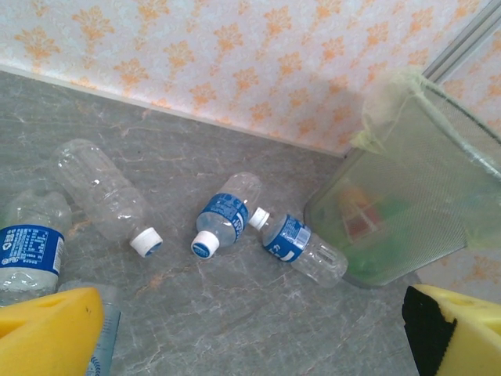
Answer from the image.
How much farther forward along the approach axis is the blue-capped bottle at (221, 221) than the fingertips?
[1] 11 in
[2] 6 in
1
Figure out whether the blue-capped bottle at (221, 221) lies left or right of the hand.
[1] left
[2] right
1
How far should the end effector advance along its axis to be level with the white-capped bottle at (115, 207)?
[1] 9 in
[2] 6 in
1
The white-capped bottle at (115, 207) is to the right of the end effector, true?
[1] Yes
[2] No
2
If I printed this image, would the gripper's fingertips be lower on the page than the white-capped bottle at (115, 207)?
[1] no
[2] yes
2
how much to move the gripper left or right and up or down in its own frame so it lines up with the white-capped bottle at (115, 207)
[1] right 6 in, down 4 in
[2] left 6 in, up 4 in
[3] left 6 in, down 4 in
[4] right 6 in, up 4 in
3
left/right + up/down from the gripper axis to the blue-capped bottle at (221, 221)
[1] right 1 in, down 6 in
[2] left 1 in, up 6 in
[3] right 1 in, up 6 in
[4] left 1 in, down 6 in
4
